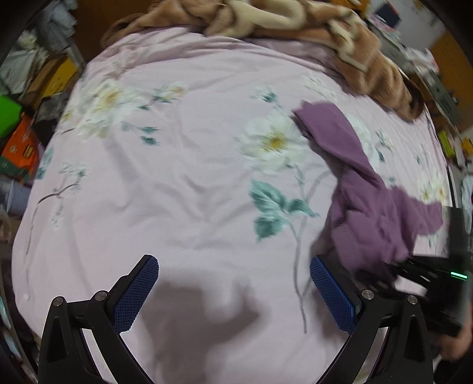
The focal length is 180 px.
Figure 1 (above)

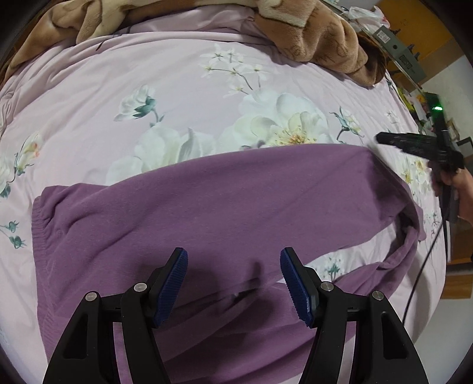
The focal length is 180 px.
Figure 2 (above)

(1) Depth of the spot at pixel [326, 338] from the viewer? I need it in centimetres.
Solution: 4.6
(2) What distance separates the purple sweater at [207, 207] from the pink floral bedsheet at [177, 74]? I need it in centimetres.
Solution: 21.2
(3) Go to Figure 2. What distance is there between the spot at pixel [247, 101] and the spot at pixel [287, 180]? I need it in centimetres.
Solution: 13.3
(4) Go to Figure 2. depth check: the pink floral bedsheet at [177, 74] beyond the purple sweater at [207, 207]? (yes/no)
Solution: yes
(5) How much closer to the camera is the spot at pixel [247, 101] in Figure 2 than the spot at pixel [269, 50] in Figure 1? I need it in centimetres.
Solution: 13.5
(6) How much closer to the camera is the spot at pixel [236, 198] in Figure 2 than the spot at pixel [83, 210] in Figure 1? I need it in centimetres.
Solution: 5.1
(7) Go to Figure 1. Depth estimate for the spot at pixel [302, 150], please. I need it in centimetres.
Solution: 34.1
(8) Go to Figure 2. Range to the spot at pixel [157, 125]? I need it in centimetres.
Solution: 20.0
